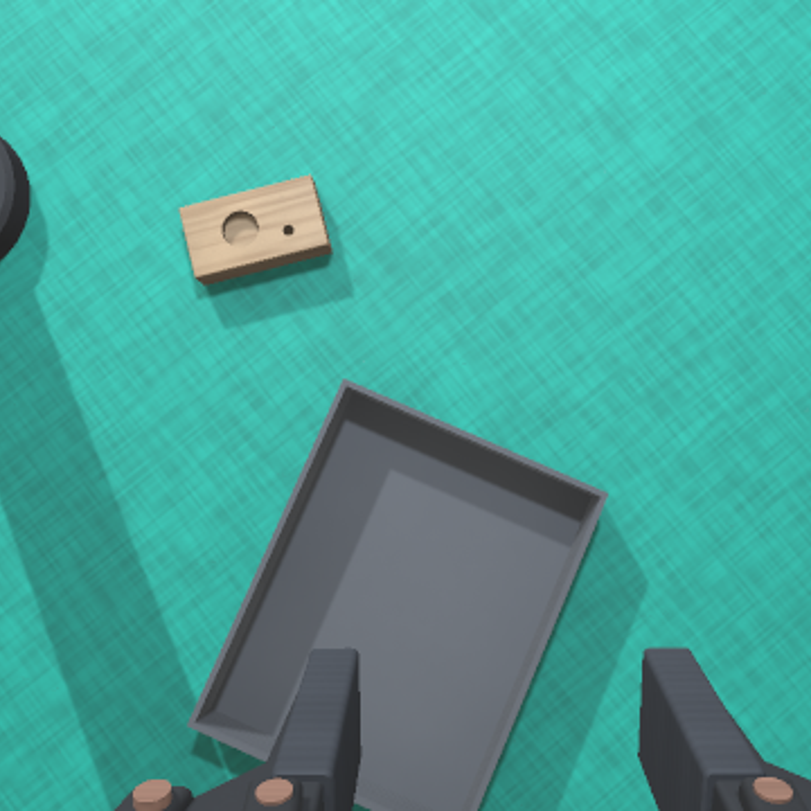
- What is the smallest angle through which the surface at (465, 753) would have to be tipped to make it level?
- ~0 degrees.
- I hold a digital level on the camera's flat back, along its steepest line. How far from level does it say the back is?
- ~6 degrees.
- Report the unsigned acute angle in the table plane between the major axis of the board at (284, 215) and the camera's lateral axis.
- ~14 degrees.
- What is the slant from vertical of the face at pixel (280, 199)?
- ~90 degrees.
